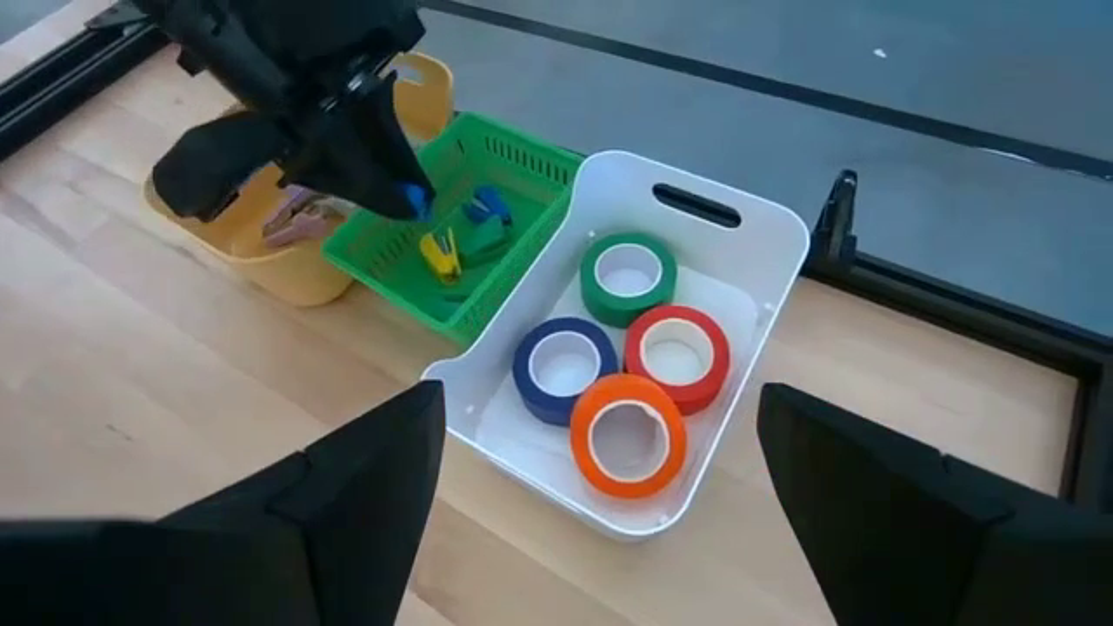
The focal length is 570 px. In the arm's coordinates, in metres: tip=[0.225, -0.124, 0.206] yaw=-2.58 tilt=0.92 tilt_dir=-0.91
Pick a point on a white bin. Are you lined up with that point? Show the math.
White bin: pixel (748, 226)
Spot straight below the gripper: (627, 566)
Offset right in the picture: about 0.083 m
Offset up in the picture: about 0.175 m
Picture right, in the arm's axes = (cos(yaw), sin(yaw)) = (cos(-2.58), sin(-2.58)) = (-0.846, -0.533)
Picture up, in the arm's axes = (-sin(yaw), cos(yaw)) = (0.533, -0.846)
Move = offset right * picture right + offset up * picture up = 0.083 * (-0.846, -0.533) + 0.175 * (0.533, -0.846) = (0.023, -0.192) m
New position = tip + move = (0.225, -0.124) + (0.023, -0.192) = (0.248, -0.316) m
Length of the move = sqrt(0.023^2 + (-0.192)^2) = 0.193 m
Lined up (within 0.02 m)? 0.193 >= 0.02, so no
